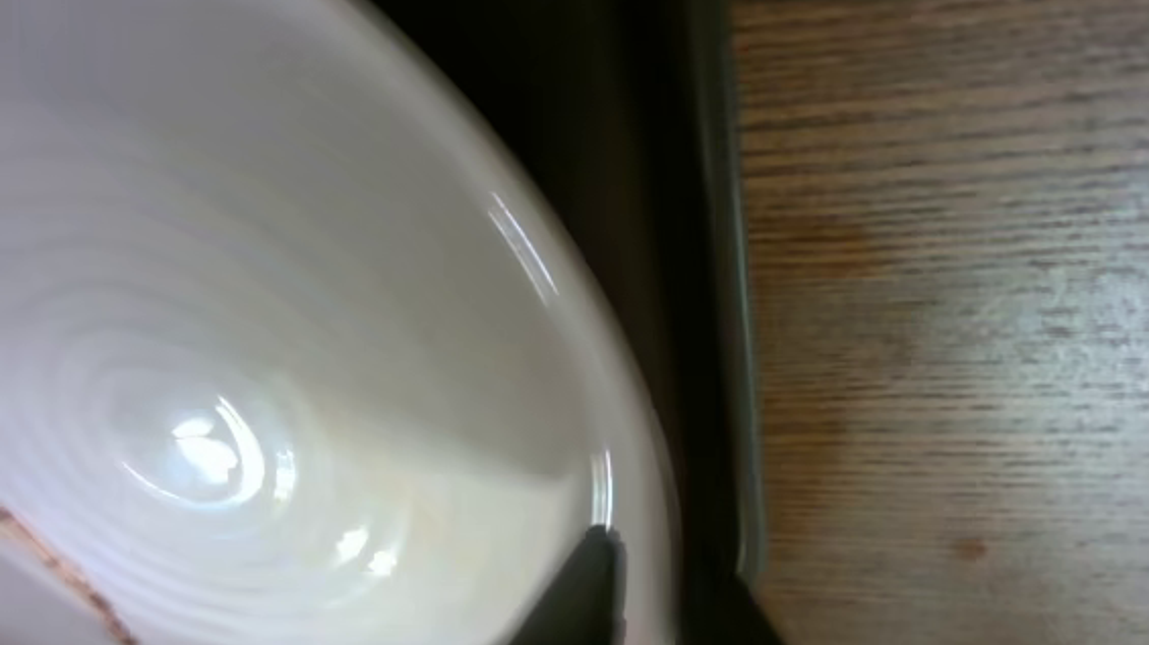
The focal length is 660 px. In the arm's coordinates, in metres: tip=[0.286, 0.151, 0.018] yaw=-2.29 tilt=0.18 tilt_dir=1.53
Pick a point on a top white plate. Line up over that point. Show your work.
Top white plate: at (328, 424)
Where the gripper would land: (662, 458)
Offset right in the image ≈ -0.062 m
Offset up in the image ≈ 0.001 m
Image right, in the arm's axes = (cos(yaw), sin(yaw)) = (cos(-2.29), sin(-2.29)) = (-0.659, -0.752)
Image up, in the arm's axes = (-sin(yaw), cos(yaw)) = (0.752, -0.659)
Move = offset right × image right + offset up × image up = -0.062 × (-0.659, -0.752) + 0.001 × (0.752, -0.659) = (0.042, 0.046) m
New position = tip + move = (0.286, 0.151) + (0.042, 0.046) = (0.328, 0.197) m
Length of the move = √(0.042² + 0.046²) = 0.062 m
Lined up to begin with (within 0.02 m)? 0.062 ≥ 0.02, so no
